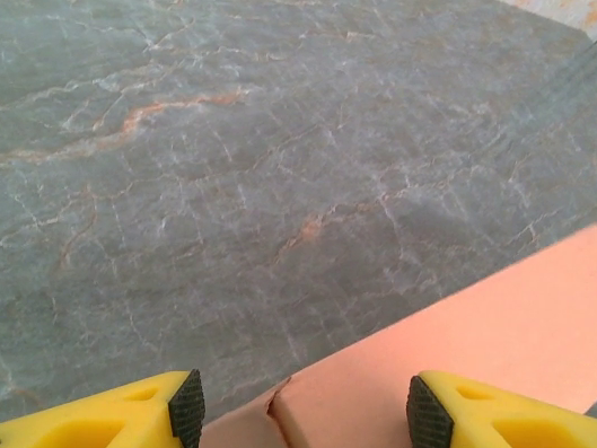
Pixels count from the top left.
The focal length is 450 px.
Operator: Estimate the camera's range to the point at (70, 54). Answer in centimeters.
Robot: Around 24.5 cm.
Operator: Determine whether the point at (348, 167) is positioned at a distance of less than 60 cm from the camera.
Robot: Yes.
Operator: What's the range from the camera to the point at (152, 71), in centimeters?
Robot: Around 26.3 cm.
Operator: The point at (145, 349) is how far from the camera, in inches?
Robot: Around 7.2 in.
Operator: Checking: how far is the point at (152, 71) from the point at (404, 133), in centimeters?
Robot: Around 18.4 cm.
